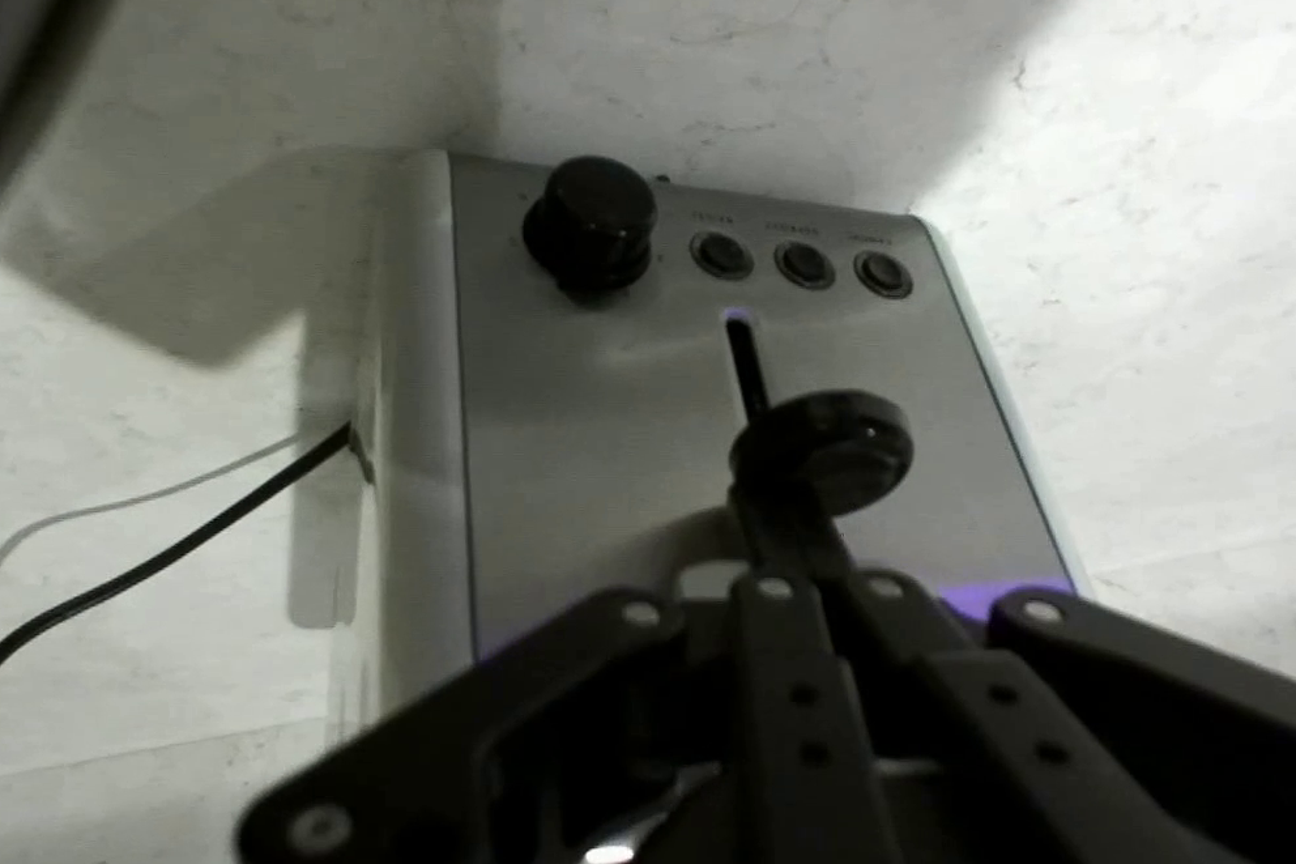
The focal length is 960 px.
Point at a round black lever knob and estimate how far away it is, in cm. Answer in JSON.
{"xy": [827, 442], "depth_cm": 15.9}
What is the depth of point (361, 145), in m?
0.246
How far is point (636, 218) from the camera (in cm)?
20.4
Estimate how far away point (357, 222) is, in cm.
26.8
